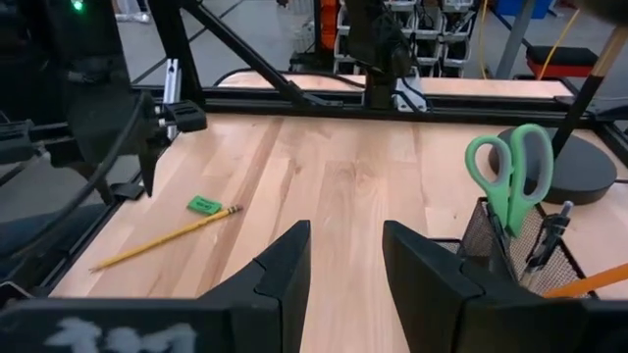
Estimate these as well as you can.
> From the wrist camera, does the green-handled scissors seen at (510, 181) show up left or right of the gripper?
Right.
> distance from camera to the green-handled scissors seen at (510, 181)?
Approximately 28.0 cm.
